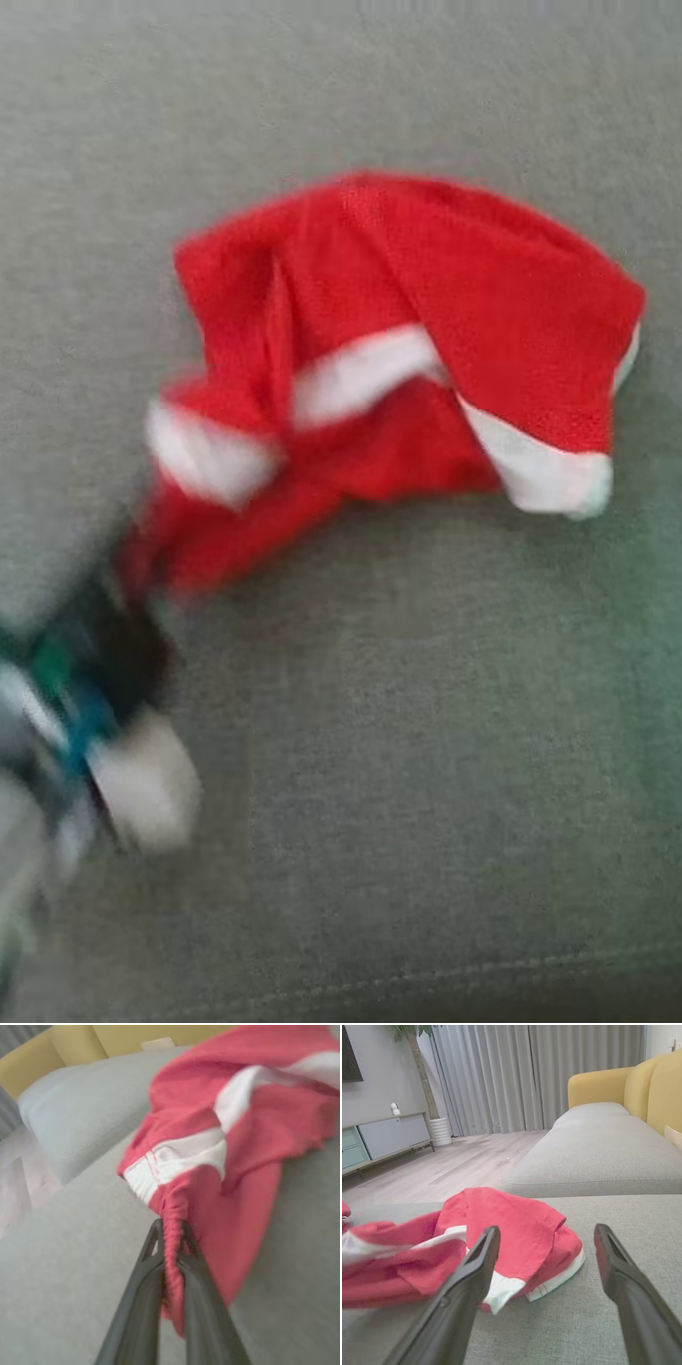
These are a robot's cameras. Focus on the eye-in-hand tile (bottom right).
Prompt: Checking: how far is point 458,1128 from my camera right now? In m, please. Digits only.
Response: 4.25

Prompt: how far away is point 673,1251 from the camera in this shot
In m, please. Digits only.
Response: 0.23

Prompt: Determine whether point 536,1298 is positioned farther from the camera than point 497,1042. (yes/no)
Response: No

